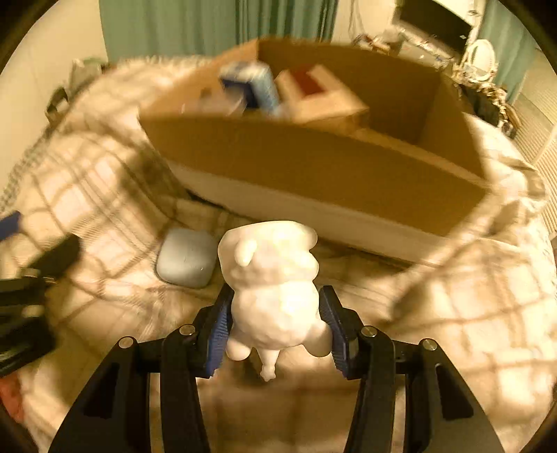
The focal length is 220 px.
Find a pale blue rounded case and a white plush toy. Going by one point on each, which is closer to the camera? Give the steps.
Pale blue rounded case: at (186, 258), depth ≈ 15.9 cm
White plush toy: at (273, 278), depth ≈ 8.8 cm
Compare the depths: 8.8 < 15.9
Closer: white plush toy
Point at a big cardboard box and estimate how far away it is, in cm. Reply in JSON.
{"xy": [313, 163], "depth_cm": 9.1}
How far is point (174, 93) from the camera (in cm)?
13.1
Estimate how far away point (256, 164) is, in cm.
10.6
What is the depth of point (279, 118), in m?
0.081
